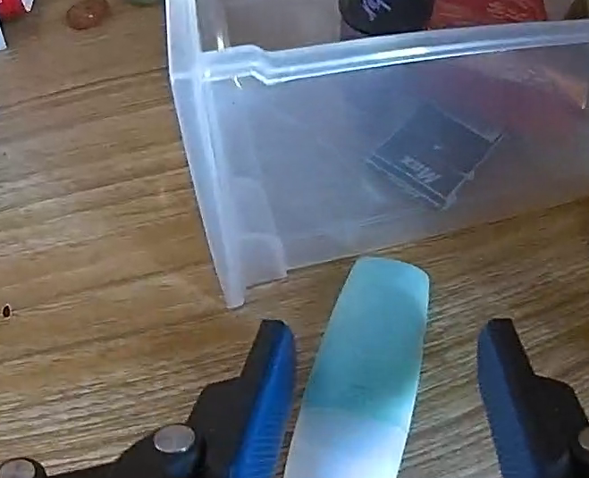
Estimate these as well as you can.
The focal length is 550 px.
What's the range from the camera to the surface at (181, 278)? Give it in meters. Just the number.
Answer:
0.153
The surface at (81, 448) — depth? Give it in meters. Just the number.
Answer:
0.125
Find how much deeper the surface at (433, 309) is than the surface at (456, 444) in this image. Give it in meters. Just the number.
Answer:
0.022
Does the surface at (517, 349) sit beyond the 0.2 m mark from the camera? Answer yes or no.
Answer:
No
